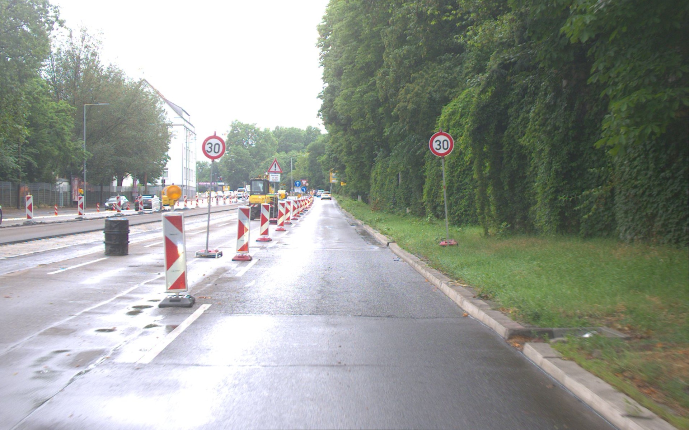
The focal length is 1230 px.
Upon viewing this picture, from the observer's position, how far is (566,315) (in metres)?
13.4

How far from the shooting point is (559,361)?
419 inches

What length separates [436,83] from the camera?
50991 mm

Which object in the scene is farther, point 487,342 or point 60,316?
point 60,316

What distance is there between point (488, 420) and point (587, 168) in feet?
67.4

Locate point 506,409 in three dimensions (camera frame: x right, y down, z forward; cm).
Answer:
(118, 141, 880)

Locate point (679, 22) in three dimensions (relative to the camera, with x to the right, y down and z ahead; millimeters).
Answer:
(5443, -3022, 19826)

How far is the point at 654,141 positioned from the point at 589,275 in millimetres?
4661

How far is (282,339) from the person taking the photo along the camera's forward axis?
1284cm

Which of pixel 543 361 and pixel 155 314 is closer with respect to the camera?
pixel 543 361

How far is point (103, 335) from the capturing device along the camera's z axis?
12.9 meters

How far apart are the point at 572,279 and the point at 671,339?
6.55 metres

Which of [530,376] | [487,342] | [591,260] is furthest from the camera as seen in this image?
[591,260]

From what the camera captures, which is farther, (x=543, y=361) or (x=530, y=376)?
(x=543, y=361)

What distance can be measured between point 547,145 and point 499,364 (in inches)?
752

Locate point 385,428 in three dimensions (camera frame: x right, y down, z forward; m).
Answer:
(0.28, 1.41, 7.99)

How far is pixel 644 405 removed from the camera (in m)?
8.08

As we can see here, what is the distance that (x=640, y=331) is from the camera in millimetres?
12991

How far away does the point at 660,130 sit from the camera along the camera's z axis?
1960 centimetres

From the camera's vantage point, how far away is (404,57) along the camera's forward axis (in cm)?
5480

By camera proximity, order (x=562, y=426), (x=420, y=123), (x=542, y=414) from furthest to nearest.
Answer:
(x=420, y=123) → (x=542, y=414) → (x=562, y=426)

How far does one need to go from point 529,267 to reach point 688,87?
4.95 meters

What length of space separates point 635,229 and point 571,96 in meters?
5.16
